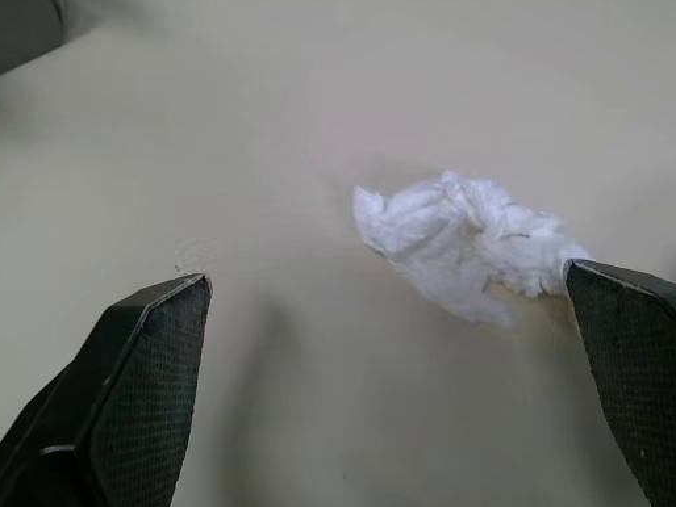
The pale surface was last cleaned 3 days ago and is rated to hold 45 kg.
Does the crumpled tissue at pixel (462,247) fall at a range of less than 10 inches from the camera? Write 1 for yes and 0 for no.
1
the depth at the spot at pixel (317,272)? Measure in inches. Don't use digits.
five inches
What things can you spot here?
Crumpled tissue, two black gripper fingers, pale surface, dark grey object
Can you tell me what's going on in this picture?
A crumpled white tissue lies on a plain pale surface between two black gripper fingers, with part of a dark grey object in the top left corner.
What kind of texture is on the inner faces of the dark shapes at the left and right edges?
A fine grid-like texture
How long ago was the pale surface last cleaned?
The pale surface was last cleaned 3 days ago.
